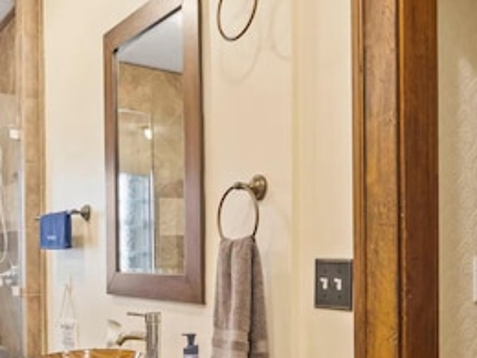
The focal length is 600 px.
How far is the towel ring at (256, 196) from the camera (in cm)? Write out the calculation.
Edges: (263, 175), (219, 238)
Actual span ≈ 21.0 cm
Span in the image = √((263 − 219)² + (238 − 175)²) = 77 px
Depth = focal length × actual span / span in the image = 600 × 21.0 / 77 = 163.6 cm
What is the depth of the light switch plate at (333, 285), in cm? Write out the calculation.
Edges: (333, 258), (333, 310)
Actual span ≈ 12.4 cm
Span in the image = 310 − 258 = 52 px
Depth = focal length × actual span / span in the image = 600 × 12.4 / 52 = 143.1 cm
